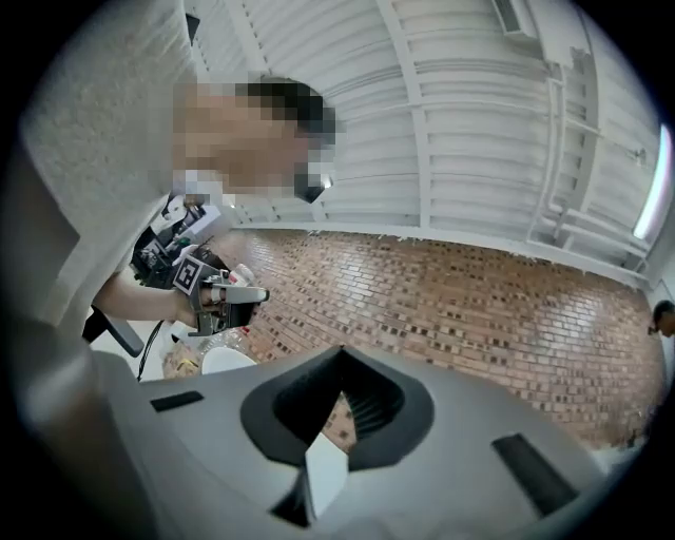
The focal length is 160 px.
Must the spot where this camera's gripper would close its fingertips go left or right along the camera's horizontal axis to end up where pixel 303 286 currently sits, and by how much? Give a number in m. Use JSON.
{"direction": "left", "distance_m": 0.357}

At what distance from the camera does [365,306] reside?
125.1 cm

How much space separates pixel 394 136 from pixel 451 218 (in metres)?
1.168

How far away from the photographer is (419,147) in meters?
1.322

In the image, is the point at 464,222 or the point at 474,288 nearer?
the point at 474,288

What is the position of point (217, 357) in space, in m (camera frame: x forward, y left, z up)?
(0.558, 0.547, -0.408)

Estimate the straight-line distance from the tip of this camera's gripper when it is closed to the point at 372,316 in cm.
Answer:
114.2

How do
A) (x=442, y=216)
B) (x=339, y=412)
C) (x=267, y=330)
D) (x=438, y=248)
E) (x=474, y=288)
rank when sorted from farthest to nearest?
(x=442, y=216) > (x=438, y=248) > (x=267, y=330) > (x=474, y=288) > (x=339, y=412)

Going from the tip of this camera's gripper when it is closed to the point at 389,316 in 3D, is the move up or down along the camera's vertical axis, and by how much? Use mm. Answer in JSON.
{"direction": "down", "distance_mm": 322}

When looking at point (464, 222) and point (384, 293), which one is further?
point (464, 222)

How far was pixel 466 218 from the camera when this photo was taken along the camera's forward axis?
1.550 meters

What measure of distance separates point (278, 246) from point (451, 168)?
245.0cm

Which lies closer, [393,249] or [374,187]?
[393,249]

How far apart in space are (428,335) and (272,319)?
130.9 cm

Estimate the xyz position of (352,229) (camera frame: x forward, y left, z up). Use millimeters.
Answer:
(2124, -190, 513)

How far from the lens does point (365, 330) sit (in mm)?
1101

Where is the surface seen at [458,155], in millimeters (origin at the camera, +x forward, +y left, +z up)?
(1165, -1190, 1112)

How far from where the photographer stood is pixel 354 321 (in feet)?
3.866

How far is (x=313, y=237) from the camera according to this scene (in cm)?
223.1

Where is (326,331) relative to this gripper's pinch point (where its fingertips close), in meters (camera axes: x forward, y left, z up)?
(1.067, 0.089, -0.448)

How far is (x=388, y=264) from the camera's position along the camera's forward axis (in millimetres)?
1512

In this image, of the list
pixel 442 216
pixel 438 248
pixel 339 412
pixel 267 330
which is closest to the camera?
pixel 339 412

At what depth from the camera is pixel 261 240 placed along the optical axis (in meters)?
2.691

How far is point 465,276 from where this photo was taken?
1160mm

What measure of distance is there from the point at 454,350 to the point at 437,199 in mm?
1611

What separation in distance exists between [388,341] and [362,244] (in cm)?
114.7

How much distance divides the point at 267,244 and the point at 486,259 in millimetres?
2940
